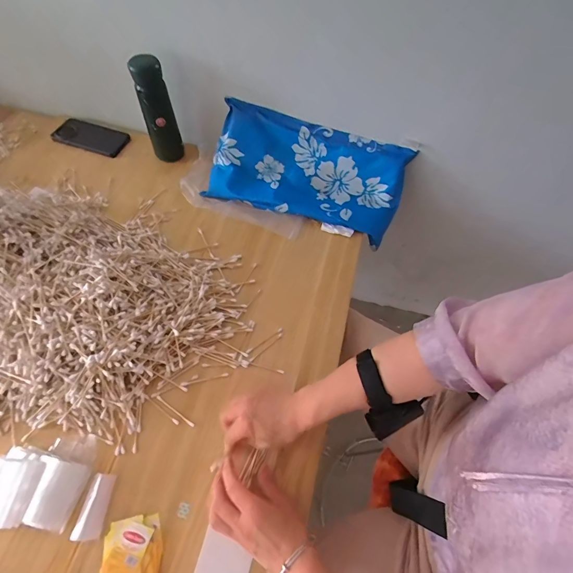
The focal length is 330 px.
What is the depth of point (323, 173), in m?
0.599
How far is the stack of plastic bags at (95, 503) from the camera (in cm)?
39.3
